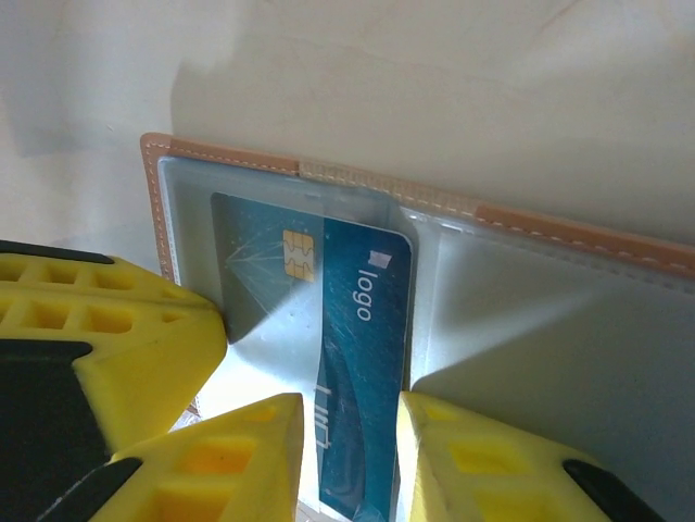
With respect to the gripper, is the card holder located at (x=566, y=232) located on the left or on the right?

right

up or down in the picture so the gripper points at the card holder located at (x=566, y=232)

up

